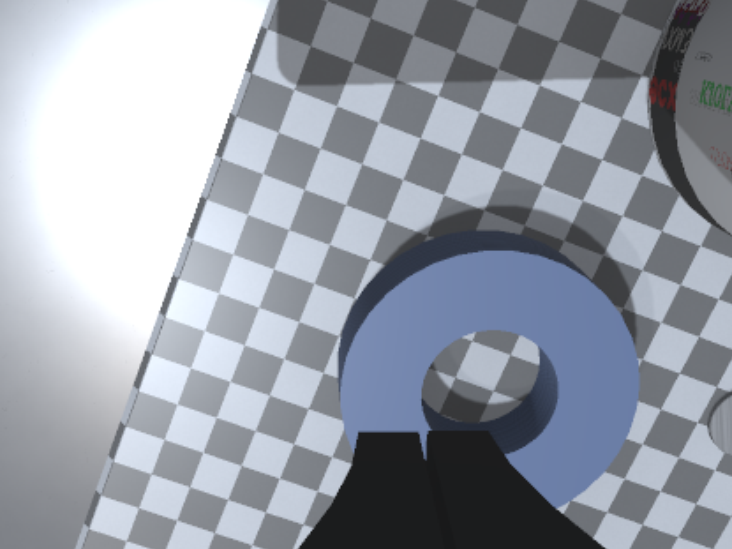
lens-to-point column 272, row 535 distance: 0.260 m
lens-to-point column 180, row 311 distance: 0.241 m
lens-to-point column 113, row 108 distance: 1.146 m
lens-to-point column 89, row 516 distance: 0.257 m
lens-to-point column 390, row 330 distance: 0.225 m
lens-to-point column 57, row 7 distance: 1.110 m
